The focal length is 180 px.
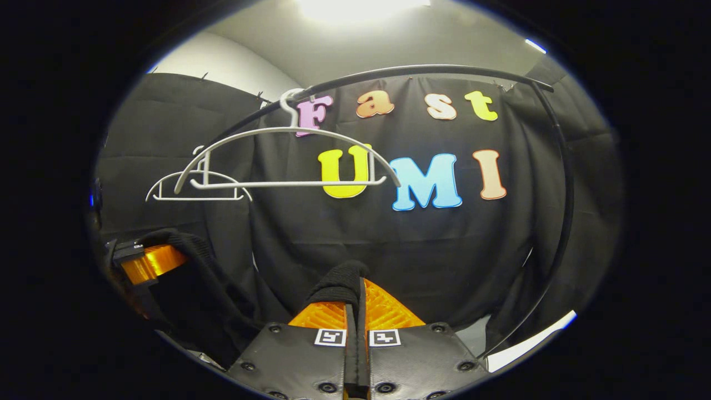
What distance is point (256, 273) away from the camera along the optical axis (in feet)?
2.959

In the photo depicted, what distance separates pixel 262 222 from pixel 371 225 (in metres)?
0.644

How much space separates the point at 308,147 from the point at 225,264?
0.914 m

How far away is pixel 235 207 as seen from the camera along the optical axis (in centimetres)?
86.9

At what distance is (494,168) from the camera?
0.689 meters

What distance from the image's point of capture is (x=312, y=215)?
905 millimetres

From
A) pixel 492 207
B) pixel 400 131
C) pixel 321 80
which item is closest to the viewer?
pixel 492 207

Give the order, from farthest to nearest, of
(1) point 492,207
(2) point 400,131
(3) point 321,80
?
(3) point 321,80 → (2) point 400,131 → (1) point 492,207

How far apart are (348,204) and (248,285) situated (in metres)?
0.827

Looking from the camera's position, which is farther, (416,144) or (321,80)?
(321,80)

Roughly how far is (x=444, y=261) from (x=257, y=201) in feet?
3.630

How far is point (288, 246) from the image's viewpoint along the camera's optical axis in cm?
91.8

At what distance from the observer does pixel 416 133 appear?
2.704 feet

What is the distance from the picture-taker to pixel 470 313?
726 mm

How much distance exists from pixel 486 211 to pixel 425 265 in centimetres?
42.1

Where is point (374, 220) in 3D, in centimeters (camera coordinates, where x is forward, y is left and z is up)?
(82.8, -8.0, -8.5)

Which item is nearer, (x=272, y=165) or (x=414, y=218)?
(x=414, y=218)

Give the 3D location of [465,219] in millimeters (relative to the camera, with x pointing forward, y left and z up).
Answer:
(725, -505, -79)

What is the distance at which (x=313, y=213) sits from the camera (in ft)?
2.970

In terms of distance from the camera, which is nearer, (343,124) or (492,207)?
(492,207)

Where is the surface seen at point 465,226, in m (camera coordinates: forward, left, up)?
(0.722, -0.505, -0.118)

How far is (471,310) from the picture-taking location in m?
0.722

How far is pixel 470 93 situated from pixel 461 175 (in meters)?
0.660
